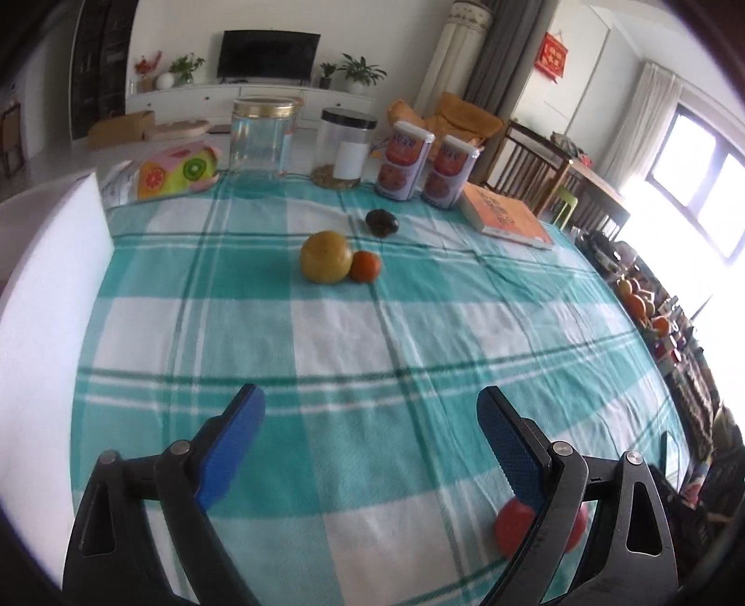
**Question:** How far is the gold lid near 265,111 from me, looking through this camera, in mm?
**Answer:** Looks like 281 mm.

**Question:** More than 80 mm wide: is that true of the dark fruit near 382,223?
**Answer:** no

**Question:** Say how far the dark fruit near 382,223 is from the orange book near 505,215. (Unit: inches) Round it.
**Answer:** Estimated: 11 in.

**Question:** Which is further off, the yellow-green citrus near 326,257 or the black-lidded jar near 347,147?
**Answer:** The black-lidded jar is further away.

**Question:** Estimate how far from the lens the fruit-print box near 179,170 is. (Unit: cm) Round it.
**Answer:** Its depth is about 29 cm.

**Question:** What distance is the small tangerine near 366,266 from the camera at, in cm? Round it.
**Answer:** Approximately 27 cm.

